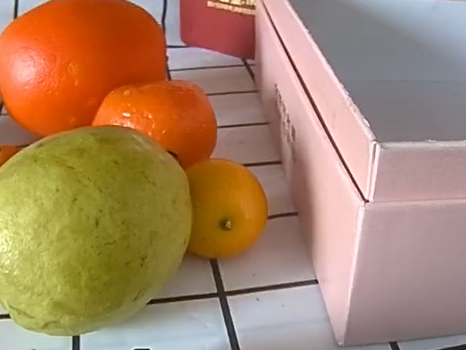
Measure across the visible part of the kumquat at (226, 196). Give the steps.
Physical size ≈ 3.3 cm
Edge pixels: (226, 159), (228, 258)
Size in pixels = √((228 - 226)² + (258 - 159)²) = 99 px
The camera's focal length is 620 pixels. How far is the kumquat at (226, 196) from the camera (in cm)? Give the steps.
Depth = focal length · physical size / size in pixels = 620 · 3.3 / 99 = 20.7 cm
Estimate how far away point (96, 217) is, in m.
0.15
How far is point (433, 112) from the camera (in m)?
0.31
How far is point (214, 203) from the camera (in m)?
0.20
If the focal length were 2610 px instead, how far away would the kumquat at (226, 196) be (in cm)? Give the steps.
Depth = focal length · physical size / size in pixels = 2610 · 3.3 / 99 = 87.0 cm
